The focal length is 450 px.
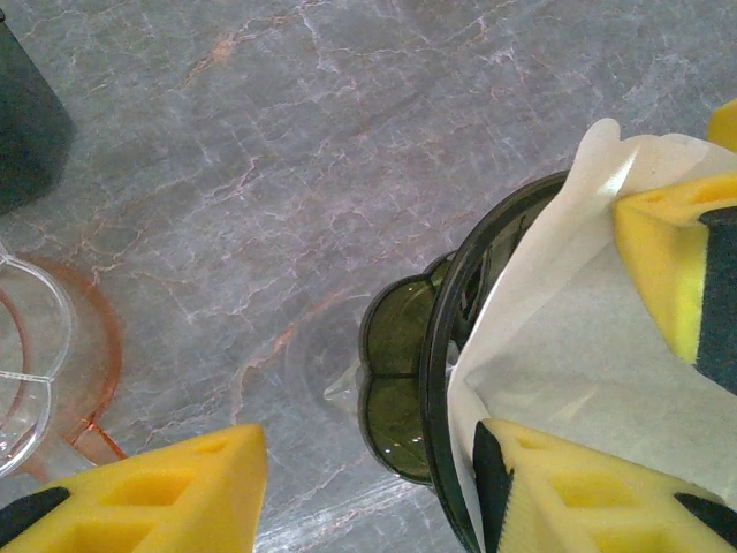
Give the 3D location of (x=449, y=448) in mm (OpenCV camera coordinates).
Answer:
(17, 33, 86)

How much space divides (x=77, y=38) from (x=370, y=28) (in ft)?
0.59

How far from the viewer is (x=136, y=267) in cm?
24.6

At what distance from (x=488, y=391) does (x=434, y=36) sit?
0.991 feet

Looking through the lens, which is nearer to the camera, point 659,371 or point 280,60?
point 659,371

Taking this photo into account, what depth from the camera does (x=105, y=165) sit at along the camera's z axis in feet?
0.82

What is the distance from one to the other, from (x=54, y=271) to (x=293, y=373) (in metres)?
0.14

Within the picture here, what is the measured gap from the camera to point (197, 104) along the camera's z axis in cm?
26.9

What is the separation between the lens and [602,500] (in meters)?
0.07

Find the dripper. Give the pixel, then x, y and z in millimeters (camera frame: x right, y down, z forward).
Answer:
(397, 380), at (12, 36, 158)

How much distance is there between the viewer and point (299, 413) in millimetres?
260

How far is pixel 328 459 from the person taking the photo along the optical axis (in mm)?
261

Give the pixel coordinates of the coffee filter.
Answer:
[553,357]

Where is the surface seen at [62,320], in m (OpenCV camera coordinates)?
(-0.155, 0.022, 0.231)

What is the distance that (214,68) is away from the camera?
0.903 feet

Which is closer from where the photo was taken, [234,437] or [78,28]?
[234,437]

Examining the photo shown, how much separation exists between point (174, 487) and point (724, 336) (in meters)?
0.10

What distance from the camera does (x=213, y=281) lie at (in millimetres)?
257

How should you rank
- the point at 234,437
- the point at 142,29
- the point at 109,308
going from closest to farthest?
the point at 234,437
the point at 109,308
the point at 142,29
